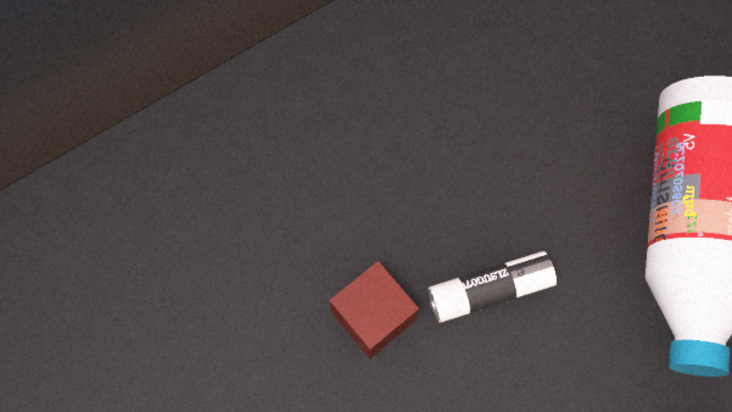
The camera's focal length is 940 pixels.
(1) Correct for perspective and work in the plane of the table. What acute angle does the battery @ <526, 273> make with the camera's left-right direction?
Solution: About 18 degrees
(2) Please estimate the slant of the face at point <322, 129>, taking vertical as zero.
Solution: About 90 degrees
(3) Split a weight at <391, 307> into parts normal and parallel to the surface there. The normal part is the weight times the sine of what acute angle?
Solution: About 90 degrees
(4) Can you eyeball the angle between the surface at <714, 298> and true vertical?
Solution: About 60 degrees
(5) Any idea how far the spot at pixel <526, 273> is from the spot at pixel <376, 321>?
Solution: About 0.090 meters
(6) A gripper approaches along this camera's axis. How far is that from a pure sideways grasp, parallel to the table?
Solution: About 72 degrees
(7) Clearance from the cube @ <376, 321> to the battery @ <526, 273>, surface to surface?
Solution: About 0.010 meters
